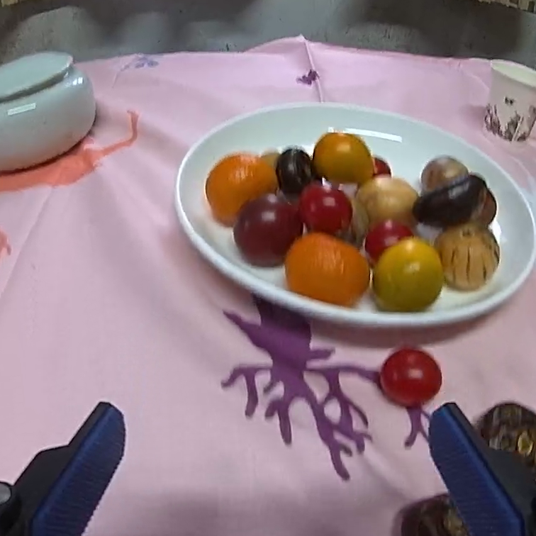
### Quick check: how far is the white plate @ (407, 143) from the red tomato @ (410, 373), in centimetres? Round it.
24cm

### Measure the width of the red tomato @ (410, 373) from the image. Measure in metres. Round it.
0.03m

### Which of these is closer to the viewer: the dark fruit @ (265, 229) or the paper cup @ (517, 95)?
the dark fruit

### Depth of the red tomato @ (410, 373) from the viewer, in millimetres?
197mm

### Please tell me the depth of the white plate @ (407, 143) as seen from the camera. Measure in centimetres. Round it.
36cm

